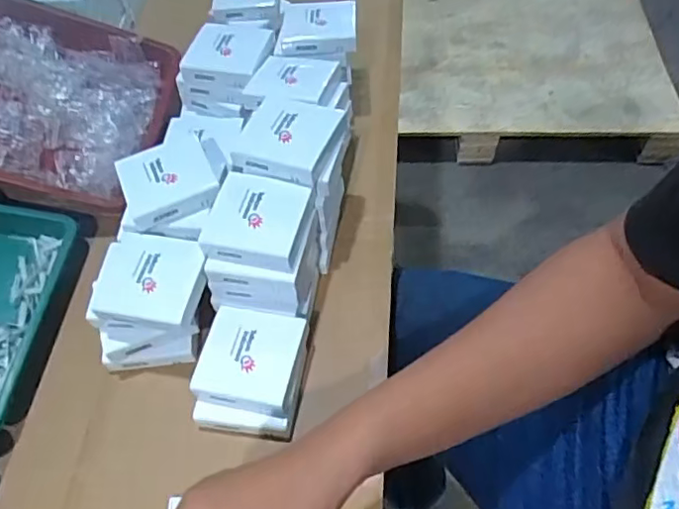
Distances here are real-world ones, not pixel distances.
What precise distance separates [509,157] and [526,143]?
0.06 metres

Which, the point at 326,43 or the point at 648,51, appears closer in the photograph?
the point at 326,43

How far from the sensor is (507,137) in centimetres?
157.7

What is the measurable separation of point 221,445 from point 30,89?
0.45 metres

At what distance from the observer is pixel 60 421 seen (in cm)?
53.4

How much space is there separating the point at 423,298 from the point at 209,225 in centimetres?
24.0

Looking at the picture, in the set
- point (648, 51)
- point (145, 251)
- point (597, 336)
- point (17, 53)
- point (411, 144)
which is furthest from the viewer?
point (648, 51)

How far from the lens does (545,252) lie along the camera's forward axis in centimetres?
154.8

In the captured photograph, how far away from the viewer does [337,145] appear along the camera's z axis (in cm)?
54.3

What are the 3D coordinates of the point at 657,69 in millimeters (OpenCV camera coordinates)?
(962, -558, 1758)

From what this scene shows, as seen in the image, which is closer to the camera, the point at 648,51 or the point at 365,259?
the point at 365,259

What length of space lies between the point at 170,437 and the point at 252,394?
0.345 feet

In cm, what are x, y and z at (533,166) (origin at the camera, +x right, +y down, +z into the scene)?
(52.8, -23.8, 157.9)

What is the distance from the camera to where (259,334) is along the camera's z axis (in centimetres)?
52.5

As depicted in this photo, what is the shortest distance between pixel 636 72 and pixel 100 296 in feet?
5.71

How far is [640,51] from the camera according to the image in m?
1.78

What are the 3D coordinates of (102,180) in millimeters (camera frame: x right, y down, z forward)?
(-268, -83, 658)

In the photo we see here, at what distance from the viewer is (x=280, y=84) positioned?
0.60 m

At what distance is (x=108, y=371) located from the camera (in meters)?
0.55

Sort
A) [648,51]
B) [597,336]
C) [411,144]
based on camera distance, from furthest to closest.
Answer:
[648,51], [411,144], [597,336]

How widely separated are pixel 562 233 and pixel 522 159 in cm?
22.8

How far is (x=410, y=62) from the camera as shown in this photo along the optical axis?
164.5 cm
